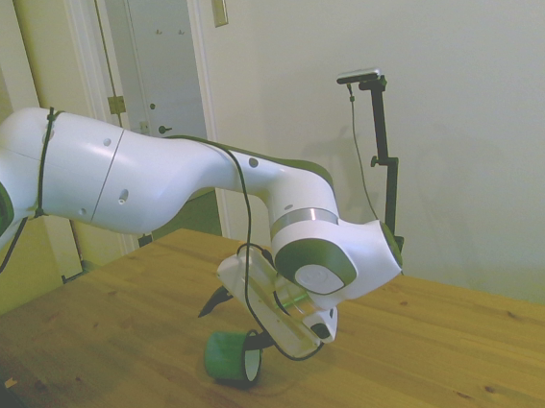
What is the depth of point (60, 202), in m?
0.36
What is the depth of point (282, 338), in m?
0.61
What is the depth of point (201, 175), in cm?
44.7
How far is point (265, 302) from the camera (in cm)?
59.3
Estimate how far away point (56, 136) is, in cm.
34.9
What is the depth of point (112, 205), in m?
0.37
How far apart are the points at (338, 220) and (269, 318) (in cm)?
22.0
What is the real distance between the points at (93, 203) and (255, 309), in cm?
34.3
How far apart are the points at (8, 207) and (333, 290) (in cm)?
37.0
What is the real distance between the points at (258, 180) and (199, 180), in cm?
10.5
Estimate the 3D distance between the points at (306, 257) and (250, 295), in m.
0.18
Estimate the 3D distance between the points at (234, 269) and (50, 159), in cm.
32.7
